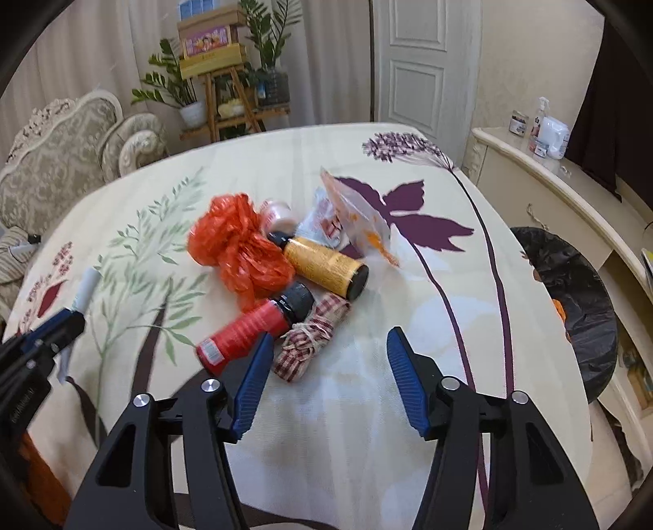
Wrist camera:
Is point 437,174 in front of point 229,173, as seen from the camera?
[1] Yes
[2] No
[1]
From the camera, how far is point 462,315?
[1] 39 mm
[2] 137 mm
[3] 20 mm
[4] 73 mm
[2]
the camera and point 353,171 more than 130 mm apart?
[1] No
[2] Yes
[2]
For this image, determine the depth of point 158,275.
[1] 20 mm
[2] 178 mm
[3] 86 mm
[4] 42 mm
[2]
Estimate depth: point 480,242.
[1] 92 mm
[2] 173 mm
[2]
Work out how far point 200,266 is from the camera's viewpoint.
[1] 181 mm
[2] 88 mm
[1]
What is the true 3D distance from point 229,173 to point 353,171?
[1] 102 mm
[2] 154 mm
[2]
